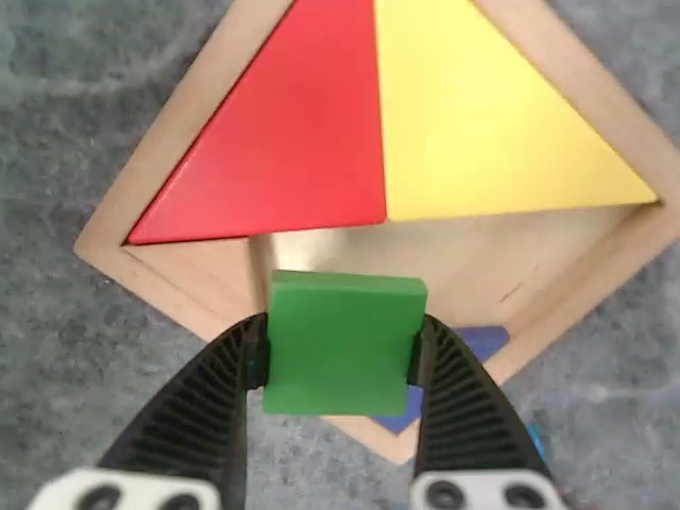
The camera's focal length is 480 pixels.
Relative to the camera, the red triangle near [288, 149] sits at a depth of 5.1 inches.
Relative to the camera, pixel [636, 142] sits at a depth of 4.9 inches.
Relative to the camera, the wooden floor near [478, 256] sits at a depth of 5.6 inches.
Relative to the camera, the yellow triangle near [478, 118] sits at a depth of 4.9 inches.
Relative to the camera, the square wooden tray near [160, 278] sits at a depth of 5.7 inches.
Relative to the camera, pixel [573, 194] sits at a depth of 5.1 inches.
